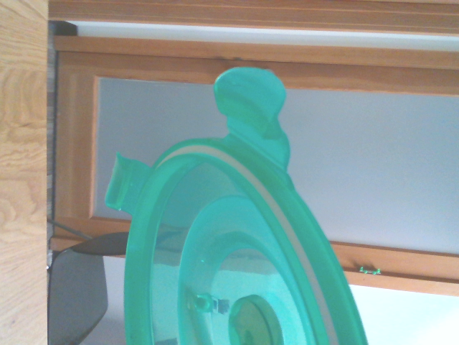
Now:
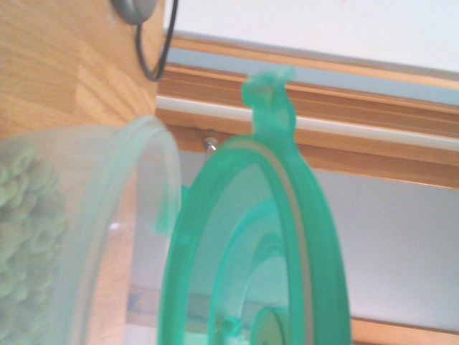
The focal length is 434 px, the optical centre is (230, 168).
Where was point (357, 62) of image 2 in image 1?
out of view
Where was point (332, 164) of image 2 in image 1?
[366, 84]
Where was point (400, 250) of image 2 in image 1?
[447, 172]
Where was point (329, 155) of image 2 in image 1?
[363, 75]
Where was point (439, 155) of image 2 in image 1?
out of view
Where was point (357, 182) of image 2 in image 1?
[396, 101]
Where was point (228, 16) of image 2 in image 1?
out of view
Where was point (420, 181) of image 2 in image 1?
out of view
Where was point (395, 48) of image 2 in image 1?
out of view
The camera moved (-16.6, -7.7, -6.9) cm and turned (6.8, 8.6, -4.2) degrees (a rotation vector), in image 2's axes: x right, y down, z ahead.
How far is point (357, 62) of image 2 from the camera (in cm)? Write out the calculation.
Same point in image 1: out of view, so can't triangulate
Depth ≈ 87.8 cm
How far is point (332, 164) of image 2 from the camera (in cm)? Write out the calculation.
Same point in image 1: (366, 84)
Lens distortion: small
Corrected for the turn = (366, 84) rotated by (-6.8, -8.6, 4.2) degrees = (299, 146)
Disparity in x = 299 − 332 = -33 px
Pixels from centre = 299 − 230 = 69 px
Depth = (focal length × move right − pixels from centre × move ahead) ÷ disparity = (434 × (-16.6) − 69 × (-6.9)) ÷ (-33) = (-7204.4 − (-476.1)) ÷ (-33) = -6728.3 ÷ (-33) = 203.9 cm
